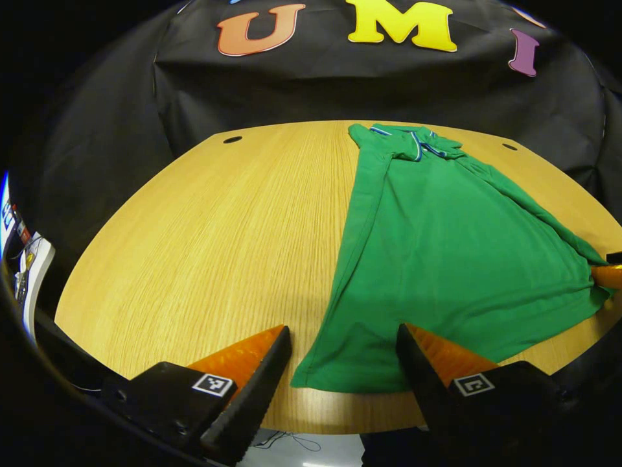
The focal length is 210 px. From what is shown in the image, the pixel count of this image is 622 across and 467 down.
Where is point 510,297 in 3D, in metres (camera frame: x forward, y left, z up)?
(0.110, -0.171, -0.065)

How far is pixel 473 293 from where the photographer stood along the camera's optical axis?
12.5cm

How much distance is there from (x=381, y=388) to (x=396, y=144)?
39.4 centimetres

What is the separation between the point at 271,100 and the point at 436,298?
2.025 ft

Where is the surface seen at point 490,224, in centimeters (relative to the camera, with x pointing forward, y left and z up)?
(17.2, -20.4, 1.3)

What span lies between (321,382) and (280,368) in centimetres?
2.9

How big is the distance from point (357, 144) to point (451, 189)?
0.675ft

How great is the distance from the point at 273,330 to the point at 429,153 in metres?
0.381

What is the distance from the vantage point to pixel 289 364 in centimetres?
11.3

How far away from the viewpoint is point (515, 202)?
19.2 cm

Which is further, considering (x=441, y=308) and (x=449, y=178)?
(x=449, y=178)

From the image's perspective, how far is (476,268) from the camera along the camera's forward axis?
14.1cm

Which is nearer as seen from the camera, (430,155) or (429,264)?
(429,264)

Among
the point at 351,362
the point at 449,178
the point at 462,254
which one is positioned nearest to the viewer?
the point at 351,362

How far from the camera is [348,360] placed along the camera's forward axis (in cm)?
11.0

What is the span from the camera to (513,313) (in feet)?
0.322

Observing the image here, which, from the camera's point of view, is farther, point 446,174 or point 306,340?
point 446,174

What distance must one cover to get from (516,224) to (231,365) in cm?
31.9

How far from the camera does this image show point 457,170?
0.259 meters

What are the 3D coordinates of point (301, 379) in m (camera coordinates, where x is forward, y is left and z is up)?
(0.103, 0.011, -0.105)

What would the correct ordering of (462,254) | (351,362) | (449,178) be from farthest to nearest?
(449,178), (462,254), (351,362)

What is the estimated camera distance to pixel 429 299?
0.132m

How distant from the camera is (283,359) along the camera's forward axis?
0.104 meters
